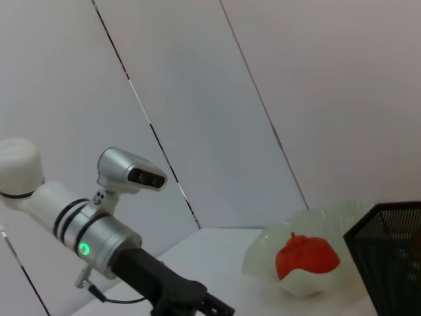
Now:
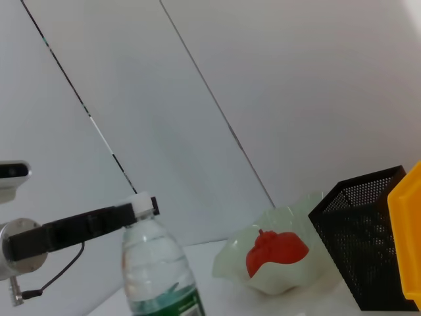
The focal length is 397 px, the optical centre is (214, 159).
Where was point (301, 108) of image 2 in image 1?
[346, 117]
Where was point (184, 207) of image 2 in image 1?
[217, 192]
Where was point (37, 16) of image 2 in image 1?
out of view
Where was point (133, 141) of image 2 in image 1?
[174, 124]
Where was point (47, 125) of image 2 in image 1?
[94, 101]
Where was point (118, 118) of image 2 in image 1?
[161, 100]
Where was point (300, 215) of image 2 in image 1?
[332, 219]
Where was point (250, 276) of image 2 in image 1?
[280, 278]
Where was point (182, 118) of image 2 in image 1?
[224, 110]
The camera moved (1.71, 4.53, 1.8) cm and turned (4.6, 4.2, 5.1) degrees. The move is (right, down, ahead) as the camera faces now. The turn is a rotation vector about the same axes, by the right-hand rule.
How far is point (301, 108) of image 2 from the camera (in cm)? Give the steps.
Match in image 1: (346, 117)
Lens distortion: small
Without the rotation = (346, 117) rotated by (-4.6, -4.2, -5.1) degrees = (311, 140)
Parallax in y = 140 - 108 = 32 px
Pixels from centre = 140 - 159 = -19 px
Depth = (focal length × move down - pixels from centre × move ahead) / parallax = (397 × 4.53 - (-19) × 1.8) / 32 = (1798.41 - (-34.2)) / 32 = 1832.61 / 32 = 57.3 cm
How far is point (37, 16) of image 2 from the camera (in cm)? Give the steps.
Match in image 1: out of view, so can't triangulate
Estimated depth ≈ 93.2 cm
